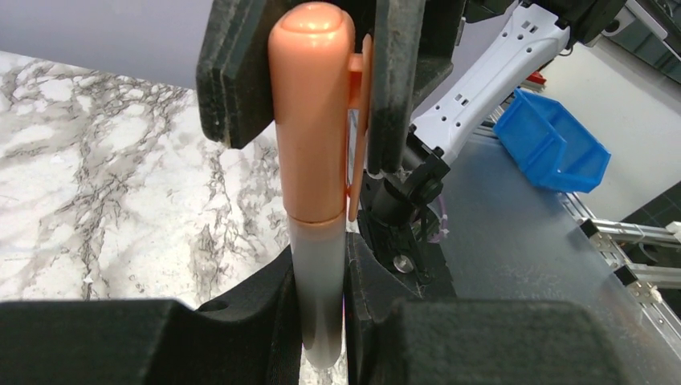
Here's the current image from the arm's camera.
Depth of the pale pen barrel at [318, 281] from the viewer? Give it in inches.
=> Approximately 3.7 inches.
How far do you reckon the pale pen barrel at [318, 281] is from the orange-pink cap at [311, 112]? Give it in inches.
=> Approximately 1.9 inches.
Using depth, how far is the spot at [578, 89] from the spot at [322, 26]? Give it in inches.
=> Approximately 111.5 inches.
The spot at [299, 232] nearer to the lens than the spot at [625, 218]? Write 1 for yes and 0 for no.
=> 1
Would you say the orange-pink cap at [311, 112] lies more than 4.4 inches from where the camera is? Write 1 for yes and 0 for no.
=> 0
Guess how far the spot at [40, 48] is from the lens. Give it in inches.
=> Approximately 21.5 inches.
